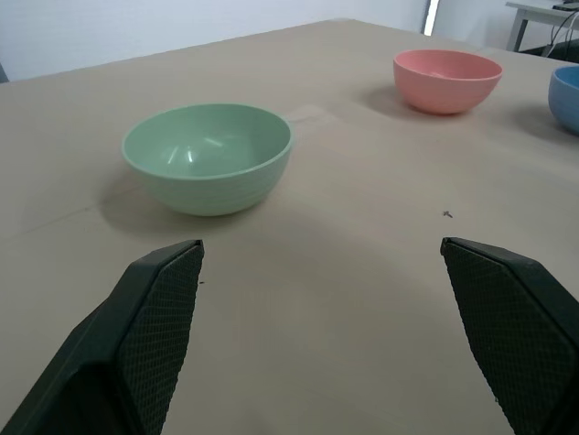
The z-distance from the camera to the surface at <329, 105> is 48.0 centimeters.
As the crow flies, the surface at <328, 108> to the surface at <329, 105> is 0.8 centimeters.
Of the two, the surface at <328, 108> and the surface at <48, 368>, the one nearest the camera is the surface at <48, 368>.
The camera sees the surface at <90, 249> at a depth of 26.1 centimeters.
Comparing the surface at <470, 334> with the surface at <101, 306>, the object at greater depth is the surface at <470, 334>.
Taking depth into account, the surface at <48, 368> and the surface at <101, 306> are 1.2 centimeters apart.
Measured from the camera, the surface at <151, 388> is 6.6 centimeters away.
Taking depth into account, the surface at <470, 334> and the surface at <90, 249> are 25.6 centimeters apart.
